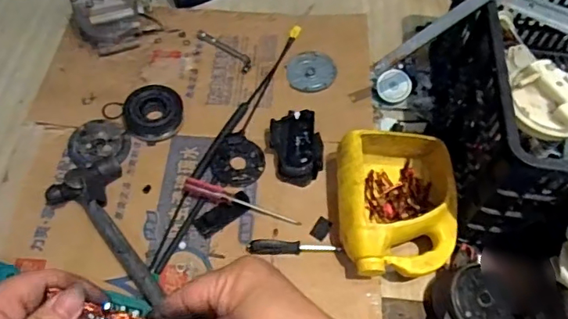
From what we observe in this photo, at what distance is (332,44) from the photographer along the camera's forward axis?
1072 mm

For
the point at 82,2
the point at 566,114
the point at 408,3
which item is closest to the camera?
the point at 566,114

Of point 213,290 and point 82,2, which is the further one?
point 82,2

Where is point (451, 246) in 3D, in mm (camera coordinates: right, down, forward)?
(256, 134, 776)

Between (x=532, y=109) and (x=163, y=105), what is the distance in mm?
619

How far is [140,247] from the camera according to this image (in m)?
0.81

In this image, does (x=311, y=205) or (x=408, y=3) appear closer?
(x=311, y=205)

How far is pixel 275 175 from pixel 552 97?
44.2 cm

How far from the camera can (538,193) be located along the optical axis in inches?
26.86

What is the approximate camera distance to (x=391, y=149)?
850 millimetres

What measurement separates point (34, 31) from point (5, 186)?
0.41m

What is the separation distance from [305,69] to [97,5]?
0.42 metres

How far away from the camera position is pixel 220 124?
37.80 inches

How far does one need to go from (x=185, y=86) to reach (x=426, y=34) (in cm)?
47.1

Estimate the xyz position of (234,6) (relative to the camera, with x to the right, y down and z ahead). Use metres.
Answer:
(-0.116, -0.356, 1.179)

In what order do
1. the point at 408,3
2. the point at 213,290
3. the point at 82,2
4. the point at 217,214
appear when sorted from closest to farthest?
the point at 213,290 → the point at 217,214 → the point at 82,2 → the point at 408,3

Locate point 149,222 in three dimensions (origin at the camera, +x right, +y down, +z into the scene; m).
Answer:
(-0.225, 0.105, 0.845)

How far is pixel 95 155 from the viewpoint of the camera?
902 millimetres

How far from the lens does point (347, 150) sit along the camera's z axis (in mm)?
798

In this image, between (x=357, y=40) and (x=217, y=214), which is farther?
(x=357, y=40)

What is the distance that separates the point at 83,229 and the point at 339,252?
42.6 cm

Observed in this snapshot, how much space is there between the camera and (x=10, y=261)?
2.608 feet

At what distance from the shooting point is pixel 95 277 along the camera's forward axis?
800 millimetres
